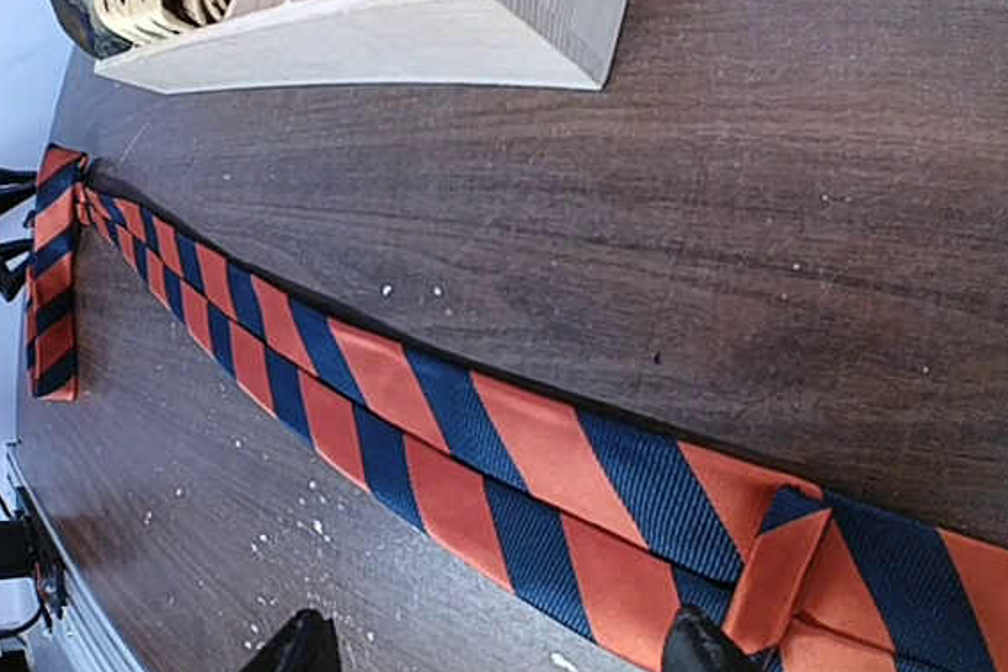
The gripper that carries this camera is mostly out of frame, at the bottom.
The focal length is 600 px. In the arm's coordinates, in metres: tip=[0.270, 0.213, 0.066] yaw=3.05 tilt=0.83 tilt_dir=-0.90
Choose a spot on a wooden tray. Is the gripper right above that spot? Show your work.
Wooden tray: at (448, 18)
Going straight down, the gripper lands at: (623, 572)
Offset right in the image ≈ -0.016 m
Offset up in the image ≈ 0.126 m
Image right, in the arm's axes = (cos(yaw), sin(yaw)) = (cos(3.05), sin(3.05)) = (-0.996, 0.091)
Image up, in the arm's axes = (-sin(yaw), cos(yaw)) = (-0.091, -0.996)
Move = offset right × image right + offset up × image up = -0.016 × (-0.996, 0.091) + 0.126 × (-0.091, -0.996) = (0.004, -0.127) m
Target = tip + move = (0.270, 0.213) + (0.004, -0.127) = (0.274, 0.086) m
Distance to move = √(0.004² + (-0.127)²) = 0.127 m
Lined up (within 0.02 m)? 0.127 ≥ 0.02, so no
